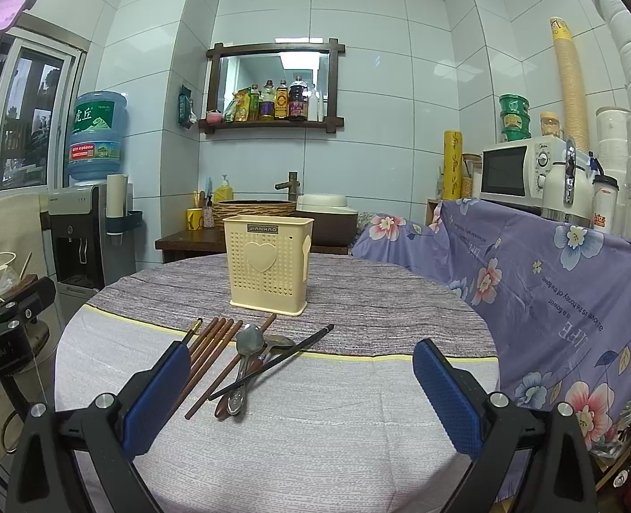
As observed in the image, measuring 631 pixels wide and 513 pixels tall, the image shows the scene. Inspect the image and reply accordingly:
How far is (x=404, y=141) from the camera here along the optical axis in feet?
4.50

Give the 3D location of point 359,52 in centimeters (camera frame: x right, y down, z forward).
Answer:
(26.5, -115.8, 124.4)

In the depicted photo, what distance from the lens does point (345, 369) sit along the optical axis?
317 mm

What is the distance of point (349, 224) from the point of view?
100.9 cm

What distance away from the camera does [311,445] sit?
20.0cm

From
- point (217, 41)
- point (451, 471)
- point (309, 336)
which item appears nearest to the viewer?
point (451, 471)

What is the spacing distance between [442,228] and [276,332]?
104.1 cm

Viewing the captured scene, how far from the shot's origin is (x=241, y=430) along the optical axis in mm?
211

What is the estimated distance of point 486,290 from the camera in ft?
2.50

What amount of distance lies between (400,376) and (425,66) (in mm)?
1677

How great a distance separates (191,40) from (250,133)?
2.142ft

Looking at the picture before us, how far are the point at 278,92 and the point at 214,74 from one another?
1.400ft

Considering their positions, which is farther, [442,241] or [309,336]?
[442,241]

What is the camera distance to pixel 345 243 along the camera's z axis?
1034mm

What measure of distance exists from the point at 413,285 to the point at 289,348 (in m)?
0.38

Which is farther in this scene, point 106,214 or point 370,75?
point 370,75

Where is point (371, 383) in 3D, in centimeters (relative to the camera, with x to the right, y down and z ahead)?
(6.6, 14.4, 28.8)

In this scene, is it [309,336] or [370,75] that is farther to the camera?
[370,75]

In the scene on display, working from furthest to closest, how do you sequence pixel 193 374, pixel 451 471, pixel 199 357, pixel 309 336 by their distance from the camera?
pixel 309 336, pixel 199 357, pixel 193 374, pixel 451 471

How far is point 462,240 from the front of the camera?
1.04 metres

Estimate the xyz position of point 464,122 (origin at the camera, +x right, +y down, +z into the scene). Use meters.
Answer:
(0.857, -0.761, 1.271)

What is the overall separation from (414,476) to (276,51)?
1722 millimetres

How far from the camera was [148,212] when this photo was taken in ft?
3.48
